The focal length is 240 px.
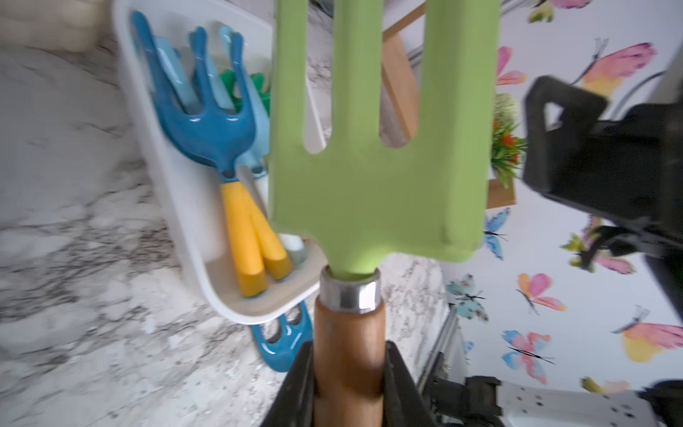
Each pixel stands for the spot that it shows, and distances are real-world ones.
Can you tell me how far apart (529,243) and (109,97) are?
2.883ft

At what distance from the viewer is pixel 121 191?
180 millimetres

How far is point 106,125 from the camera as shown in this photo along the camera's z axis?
178 mm

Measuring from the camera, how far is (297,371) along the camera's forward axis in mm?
66

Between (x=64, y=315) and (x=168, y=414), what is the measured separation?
9.9 centimetres

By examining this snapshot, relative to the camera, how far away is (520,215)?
677mm

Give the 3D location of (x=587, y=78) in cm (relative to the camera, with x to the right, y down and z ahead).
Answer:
(55.4, -30.0, 54.7)

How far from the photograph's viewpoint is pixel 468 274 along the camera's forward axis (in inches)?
30.91

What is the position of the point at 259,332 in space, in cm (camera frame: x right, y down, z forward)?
(-8.8, 11.1, 24.7)

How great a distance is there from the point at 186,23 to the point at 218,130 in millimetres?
80

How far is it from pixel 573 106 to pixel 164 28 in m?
0.285

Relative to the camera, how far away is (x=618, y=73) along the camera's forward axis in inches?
20.58

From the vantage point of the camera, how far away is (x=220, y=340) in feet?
0.725

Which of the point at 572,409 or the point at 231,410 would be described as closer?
the point at 231,410

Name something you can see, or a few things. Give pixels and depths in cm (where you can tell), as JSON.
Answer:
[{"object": "storage box", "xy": [178, 193]}, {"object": "hand rake", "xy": [369, 177], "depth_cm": 5.8}]

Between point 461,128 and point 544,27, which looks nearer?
point 461,128

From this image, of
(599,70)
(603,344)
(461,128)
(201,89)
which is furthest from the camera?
(603,344)

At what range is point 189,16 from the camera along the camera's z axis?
0.619ft
